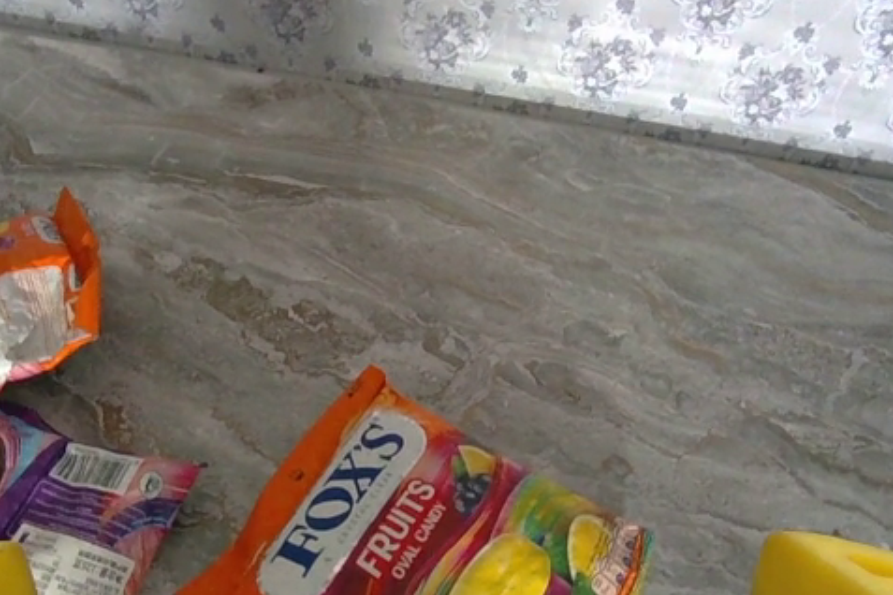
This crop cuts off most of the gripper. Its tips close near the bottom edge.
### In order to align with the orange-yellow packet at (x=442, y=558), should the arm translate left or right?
Should be right.

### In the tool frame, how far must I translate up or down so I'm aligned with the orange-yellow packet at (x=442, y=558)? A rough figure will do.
It's 14 cm down in the gripper's frame.

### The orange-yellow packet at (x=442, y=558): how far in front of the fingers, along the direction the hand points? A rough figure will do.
Around 14 cm to go.

